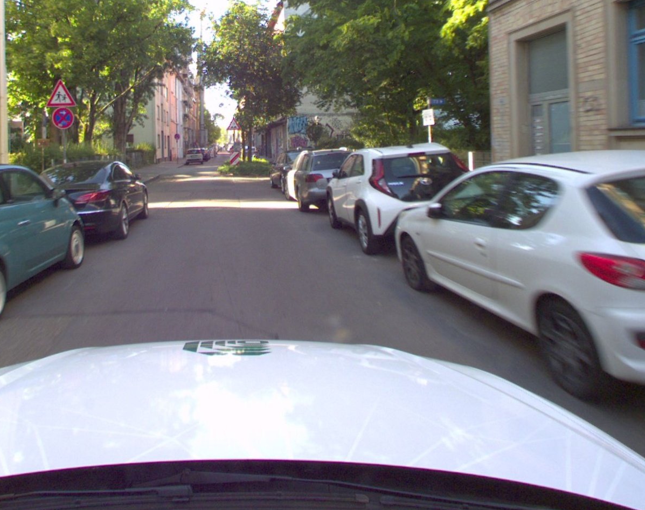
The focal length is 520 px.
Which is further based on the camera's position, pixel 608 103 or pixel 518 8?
pixel 518 8

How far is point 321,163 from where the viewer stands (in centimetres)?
1229

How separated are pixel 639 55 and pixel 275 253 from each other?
5963 millimetres

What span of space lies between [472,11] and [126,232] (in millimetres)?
9995

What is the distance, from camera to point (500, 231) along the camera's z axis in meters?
4.34

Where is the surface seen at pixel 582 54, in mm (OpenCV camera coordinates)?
(3981, -3141, 8688)

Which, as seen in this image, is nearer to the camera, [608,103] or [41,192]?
[41,192]

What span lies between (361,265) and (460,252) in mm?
2465

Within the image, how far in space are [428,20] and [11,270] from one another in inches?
620

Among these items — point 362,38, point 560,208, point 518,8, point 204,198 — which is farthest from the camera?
point 204,198

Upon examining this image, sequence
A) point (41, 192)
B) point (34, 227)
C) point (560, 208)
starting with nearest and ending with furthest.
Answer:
point (560, 208) < point (34, 227) < point (41, 192)

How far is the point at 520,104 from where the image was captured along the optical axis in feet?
35.0

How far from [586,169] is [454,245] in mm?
1365

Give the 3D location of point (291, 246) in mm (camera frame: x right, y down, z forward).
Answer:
(-536, -146, 8325)

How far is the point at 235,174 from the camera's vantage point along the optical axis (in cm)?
2846

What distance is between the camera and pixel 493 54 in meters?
11.2

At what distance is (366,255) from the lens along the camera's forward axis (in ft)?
25.2

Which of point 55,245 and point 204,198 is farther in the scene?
point 204,198

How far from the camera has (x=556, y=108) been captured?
9950 millimetres

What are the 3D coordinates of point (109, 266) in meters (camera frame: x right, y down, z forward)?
(-2.83, 0.18, 6.67)

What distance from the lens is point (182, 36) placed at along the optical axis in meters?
24.4

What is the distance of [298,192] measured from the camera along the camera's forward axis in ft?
42.2

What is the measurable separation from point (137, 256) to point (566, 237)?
5471mm
